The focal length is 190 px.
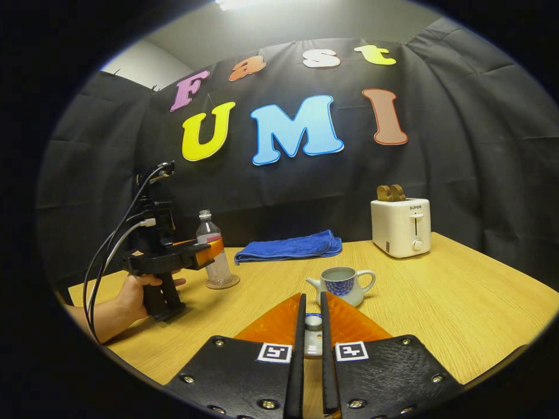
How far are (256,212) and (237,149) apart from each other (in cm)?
30.1

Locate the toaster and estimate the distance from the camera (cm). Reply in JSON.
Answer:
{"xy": [402, 225], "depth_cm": 36.9}

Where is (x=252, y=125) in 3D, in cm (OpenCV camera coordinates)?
(-12.5, -39.1, 70.3)

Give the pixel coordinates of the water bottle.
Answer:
[218, 272]

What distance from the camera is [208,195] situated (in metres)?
0.771

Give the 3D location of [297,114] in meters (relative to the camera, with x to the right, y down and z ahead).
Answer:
(0.055, -0.430, 0.653)

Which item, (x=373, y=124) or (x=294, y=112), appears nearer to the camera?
(x=373, y=124)

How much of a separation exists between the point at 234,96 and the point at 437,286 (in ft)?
3.496

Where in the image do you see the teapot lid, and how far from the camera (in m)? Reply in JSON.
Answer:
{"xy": [312, 334], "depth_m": 0.086}

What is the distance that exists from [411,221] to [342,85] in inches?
27.01

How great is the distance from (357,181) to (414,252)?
348 millimetres

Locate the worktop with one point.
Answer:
(462, 302)

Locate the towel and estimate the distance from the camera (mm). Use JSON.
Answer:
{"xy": [290, 247], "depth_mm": 585}

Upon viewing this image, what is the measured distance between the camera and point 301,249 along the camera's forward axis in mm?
554

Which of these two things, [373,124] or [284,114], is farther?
[284,114]

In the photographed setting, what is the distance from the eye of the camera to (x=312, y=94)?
2.087 feet

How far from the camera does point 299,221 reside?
0.678m

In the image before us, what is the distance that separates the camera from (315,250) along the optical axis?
52.5 cm

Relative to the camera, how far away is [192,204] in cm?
77.2

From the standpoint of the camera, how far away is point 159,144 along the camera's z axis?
2.678 ft

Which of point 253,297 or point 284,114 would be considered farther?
point 284,114

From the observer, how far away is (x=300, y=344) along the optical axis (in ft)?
0.229
